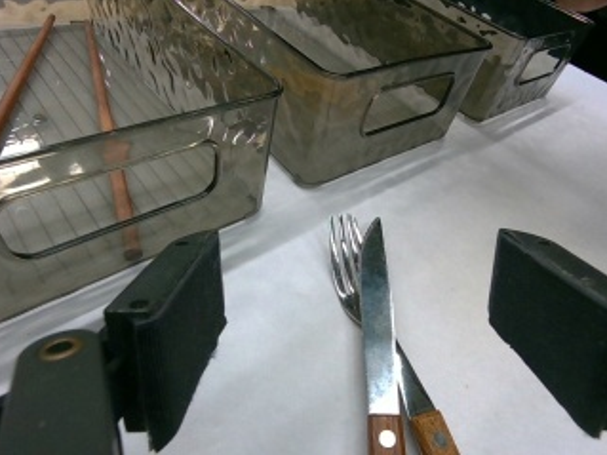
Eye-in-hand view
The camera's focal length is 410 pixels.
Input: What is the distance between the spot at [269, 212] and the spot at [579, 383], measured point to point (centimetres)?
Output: Around 18.5 cm.
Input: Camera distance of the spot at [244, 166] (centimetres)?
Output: Around 19.9 cm.
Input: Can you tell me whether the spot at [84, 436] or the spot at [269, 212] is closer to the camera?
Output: The spot at [84, 436].
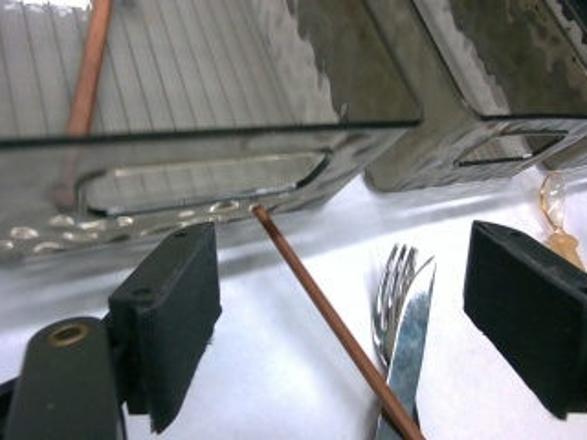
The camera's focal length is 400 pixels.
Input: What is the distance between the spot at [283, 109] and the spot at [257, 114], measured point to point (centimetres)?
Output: Around 1.7 cm.
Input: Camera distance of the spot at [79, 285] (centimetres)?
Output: Around 14.9 cm.
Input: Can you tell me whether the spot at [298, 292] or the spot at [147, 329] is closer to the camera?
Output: The spot at [147, 329].
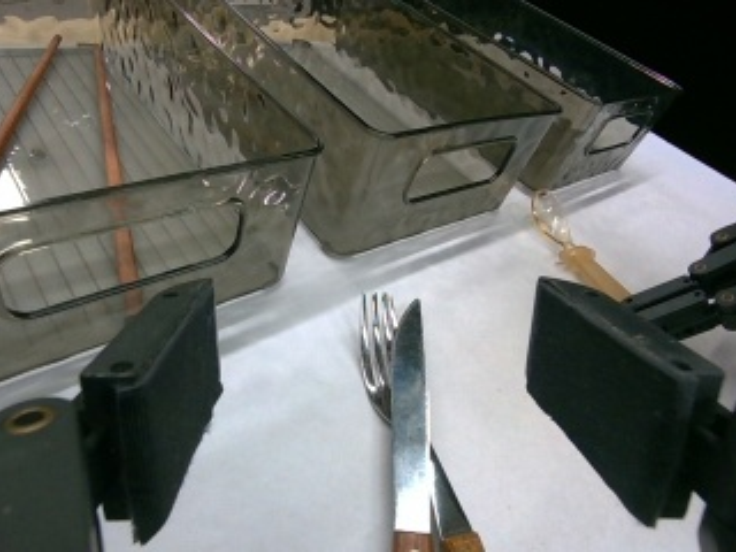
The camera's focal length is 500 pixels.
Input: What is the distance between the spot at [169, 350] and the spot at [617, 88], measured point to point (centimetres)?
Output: Around 48.4 cm.
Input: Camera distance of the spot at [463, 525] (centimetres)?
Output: Around 17.7 cm.
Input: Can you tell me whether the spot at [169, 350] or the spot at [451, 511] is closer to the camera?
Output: The spot at [169, 350].
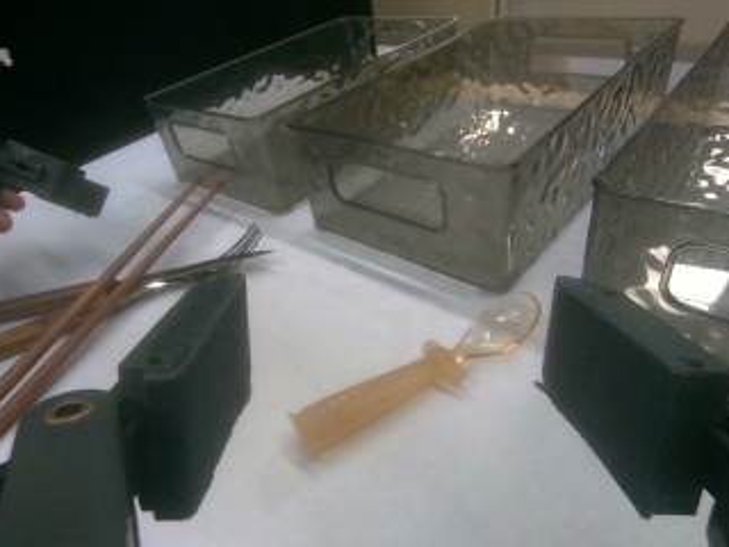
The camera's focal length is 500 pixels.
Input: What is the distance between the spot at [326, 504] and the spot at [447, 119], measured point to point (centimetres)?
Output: Around 35.4 cm.
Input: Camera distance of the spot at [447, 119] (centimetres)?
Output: Around 44.7 cm.
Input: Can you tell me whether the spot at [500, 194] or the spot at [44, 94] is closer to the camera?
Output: The spot at [500, 194].
